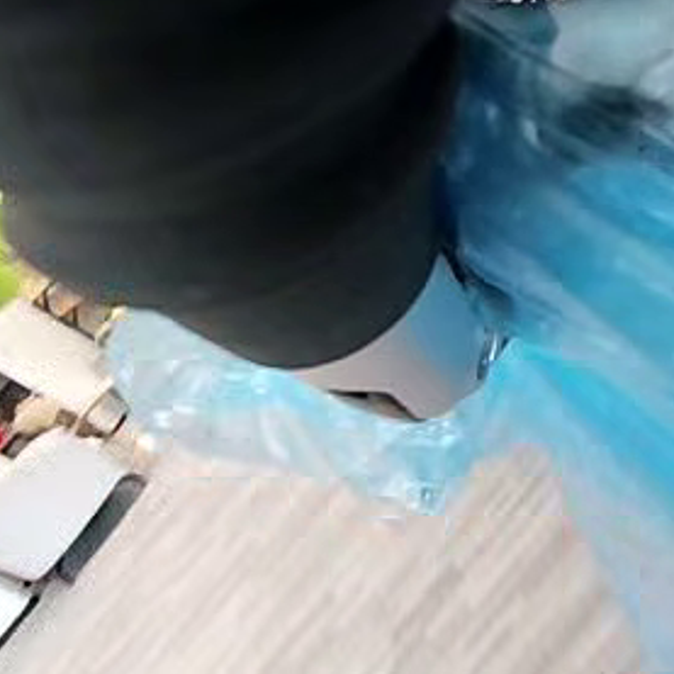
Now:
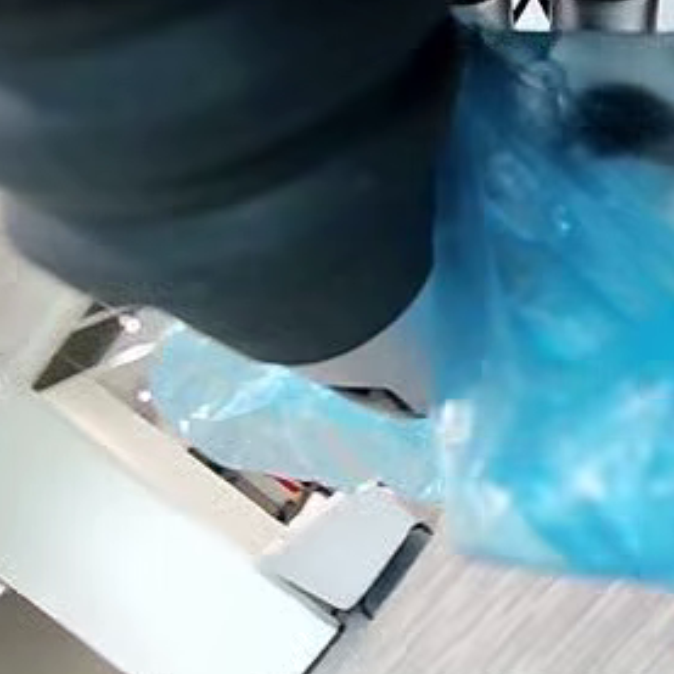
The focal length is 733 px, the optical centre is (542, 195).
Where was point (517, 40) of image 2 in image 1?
on the gripper
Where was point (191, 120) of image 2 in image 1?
on the gripper
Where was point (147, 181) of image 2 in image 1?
on the gripper
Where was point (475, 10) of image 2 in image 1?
on the gripper
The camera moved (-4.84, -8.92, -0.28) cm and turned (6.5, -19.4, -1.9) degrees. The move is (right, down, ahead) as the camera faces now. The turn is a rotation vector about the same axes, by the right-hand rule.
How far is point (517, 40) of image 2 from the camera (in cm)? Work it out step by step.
In image 1: it moves with the camera, so can't triangulate
Depth by eye ≈ 10.6 cm
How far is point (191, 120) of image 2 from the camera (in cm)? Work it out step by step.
In image 1: it moves with the camera, so can't triangulate
Depth by eye ≈ 5.1 cm
